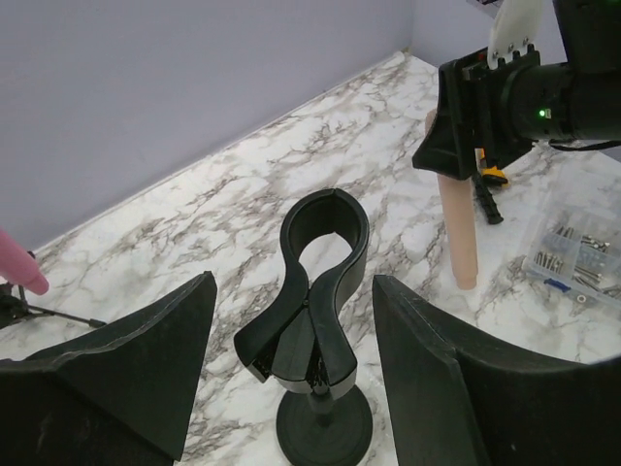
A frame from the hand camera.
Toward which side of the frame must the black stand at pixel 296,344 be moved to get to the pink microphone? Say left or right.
Left
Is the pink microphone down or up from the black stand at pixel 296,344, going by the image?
Up
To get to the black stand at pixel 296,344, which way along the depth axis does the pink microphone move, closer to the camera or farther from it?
Closer
